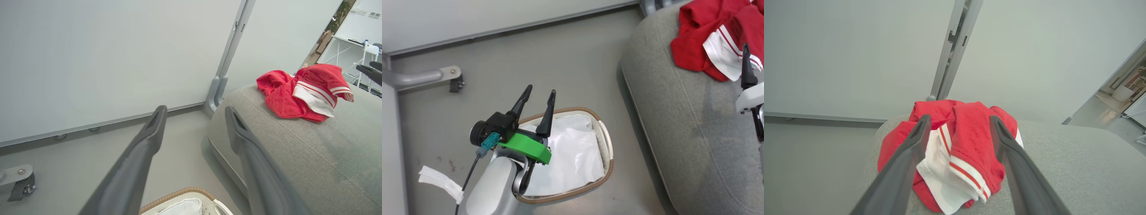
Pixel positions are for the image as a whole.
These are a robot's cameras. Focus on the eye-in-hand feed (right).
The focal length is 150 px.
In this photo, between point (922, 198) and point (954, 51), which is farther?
point (954, 51)

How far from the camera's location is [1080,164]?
0.35 metres

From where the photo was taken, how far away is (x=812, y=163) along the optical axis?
1.597ft

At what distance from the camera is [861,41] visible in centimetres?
44.5

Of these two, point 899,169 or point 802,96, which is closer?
point 899,169

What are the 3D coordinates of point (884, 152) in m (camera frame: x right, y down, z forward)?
(-0.113, 0.073, 0.233)

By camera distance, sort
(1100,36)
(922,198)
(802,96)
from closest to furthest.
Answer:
(922,198)
(802,96)
(1100,36)

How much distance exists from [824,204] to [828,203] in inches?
0.45

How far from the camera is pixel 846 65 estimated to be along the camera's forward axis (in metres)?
0.47

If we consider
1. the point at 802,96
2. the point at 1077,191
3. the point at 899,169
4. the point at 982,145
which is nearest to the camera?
the point at 899,169

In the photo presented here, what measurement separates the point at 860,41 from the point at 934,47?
230 mm

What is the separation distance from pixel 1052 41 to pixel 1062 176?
1.819ft

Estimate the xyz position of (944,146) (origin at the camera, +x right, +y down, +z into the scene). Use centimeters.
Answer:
(-1.5, 5.7, 21.0)

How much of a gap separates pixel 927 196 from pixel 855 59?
0.49m

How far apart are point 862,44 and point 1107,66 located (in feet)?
3.94

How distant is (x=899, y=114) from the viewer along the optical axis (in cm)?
65.5

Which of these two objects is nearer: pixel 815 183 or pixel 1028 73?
pixel 815 183

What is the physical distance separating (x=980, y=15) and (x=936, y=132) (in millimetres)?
443

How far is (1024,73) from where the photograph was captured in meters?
0.68

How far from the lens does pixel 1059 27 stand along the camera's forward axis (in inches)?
22.43

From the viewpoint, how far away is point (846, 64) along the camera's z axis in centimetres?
47.3

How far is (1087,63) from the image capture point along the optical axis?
730mm

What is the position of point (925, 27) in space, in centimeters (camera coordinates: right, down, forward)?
(-9.3, -25.7, 46.5)
